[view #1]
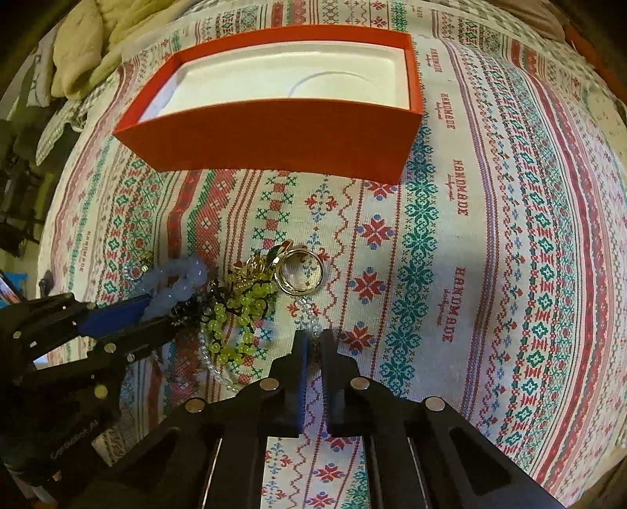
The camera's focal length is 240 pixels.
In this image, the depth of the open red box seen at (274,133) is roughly 9.8cm.
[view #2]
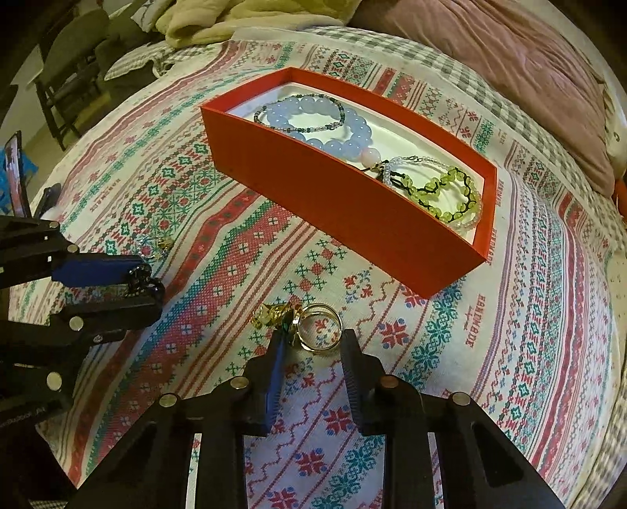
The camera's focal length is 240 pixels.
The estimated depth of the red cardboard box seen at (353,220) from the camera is 12.0cm.
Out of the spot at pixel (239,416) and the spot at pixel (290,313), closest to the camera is the spot at pixel (239,416).
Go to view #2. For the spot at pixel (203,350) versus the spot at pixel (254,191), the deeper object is the spot at pixel (254,191).
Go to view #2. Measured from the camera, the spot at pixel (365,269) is 13.7cm away.
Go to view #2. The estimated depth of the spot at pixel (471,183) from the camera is 11.7cm.
